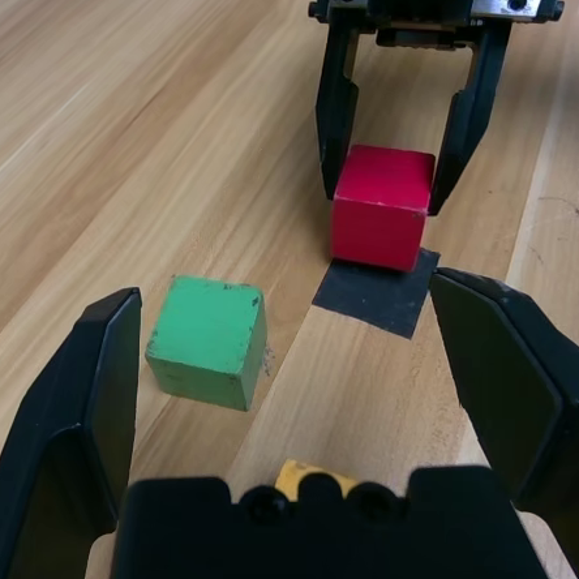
1. What's the red block at [381, 207]'s width?
41 mm.
2. Distance from camera: which is greater, the wooden table or the red block at [381, 207]?
The wooden table.
3. Compute the depth of the green block at [205, 337] in camera coordinates.
206 mm.
